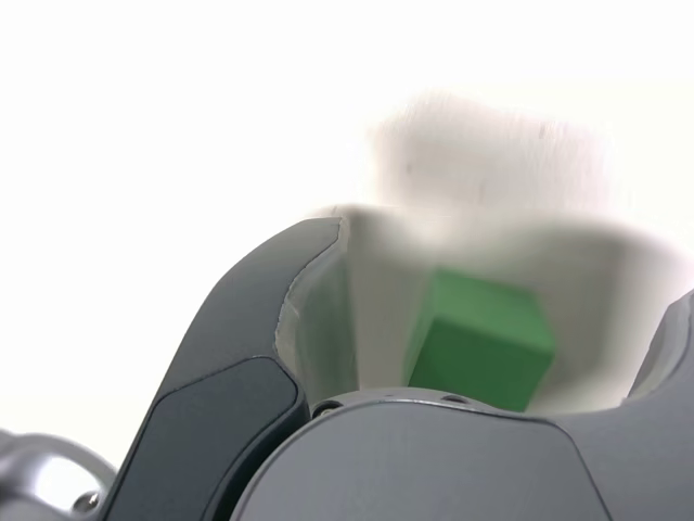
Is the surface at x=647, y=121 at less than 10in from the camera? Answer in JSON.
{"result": true}
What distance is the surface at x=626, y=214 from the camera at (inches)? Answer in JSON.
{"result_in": 5.7}
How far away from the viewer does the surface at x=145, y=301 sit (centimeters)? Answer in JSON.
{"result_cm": 20.4}
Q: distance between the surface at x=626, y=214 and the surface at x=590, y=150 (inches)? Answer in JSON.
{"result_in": 1.0}
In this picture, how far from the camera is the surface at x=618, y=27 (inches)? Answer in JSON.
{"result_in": 5.0}
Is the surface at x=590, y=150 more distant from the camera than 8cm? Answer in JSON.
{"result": true}
